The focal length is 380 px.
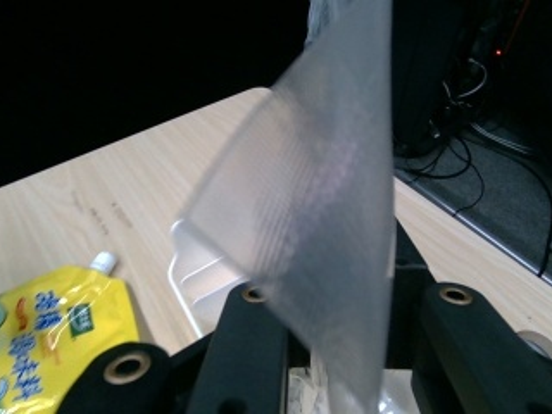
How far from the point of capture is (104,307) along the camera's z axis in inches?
14.50

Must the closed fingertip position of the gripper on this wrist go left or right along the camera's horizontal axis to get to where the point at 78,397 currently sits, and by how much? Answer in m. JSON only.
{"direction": "left", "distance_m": 0.042}

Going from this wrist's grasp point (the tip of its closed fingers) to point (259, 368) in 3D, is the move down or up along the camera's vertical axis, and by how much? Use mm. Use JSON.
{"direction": "down", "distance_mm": 17}

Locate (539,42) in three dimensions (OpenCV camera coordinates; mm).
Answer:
(960, -602, 1307)

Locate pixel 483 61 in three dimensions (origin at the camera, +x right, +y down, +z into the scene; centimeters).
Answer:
(83.6, -58.7, 145.4)

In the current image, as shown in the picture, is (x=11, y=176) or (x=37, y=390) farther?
(x=11, y=176)

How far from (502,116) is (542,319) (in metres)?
1.542

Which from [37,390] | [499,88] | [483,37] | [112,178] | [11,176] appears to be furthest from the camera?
[499,88]

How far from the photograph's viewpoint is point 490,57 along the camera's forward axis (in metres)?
1.462

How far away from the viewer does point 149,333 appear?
0.362 metres

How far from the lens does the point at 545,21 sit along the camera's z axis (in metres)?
1.262

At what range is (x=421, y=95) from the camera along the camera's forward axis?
1.296 m

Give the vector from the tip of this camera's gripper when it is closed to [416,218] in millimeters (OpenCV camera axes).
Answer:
(158, 7, 340)

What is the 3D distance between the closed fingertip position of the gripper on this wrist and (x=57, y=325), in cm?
33.6

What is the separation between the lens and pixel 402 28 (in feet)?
3.919

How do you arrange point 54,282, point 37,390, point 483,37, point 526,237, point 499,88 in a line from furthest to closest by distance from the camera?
point 499,88 → point 483,37 → point 526,237 → point 54,282 → point 37,390

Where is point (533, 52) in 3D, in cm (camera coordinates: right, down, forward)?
(96.4, -57.8, 133.9)

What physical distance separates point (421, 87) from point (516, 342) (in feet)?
4.527

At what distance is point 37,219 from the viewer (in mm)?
461

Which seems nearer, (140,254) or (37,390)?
(37,390)

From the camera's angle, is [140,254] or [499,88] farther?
[499,88]

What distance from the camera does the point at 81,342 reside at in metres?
0.343

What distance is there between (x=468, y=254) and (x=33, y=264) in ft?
1.579

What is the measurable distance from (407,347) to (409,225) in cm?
39.2

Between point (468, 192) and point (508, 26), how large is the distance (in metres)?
0.681

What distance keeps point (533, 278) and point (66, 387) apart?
1.527ft

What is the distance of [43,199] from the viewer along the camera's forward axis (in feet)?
1.589
